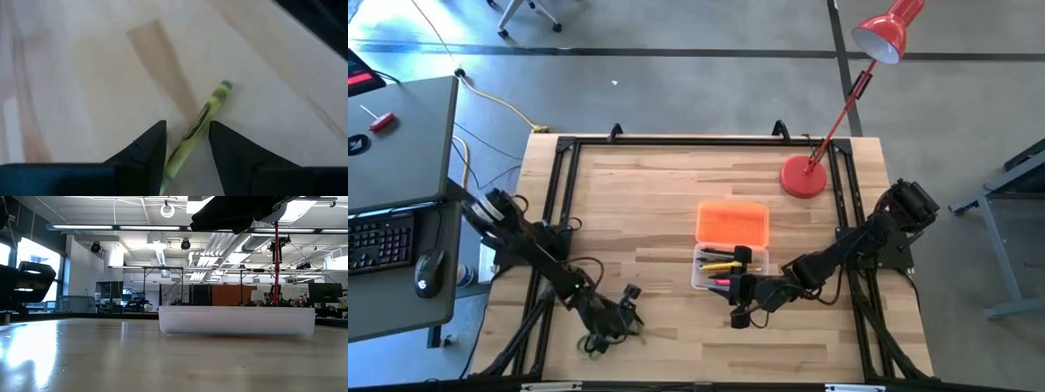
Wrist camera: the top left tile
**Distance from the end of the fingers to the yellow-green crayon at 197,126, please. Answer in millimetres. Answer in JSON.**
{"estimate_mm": 11}

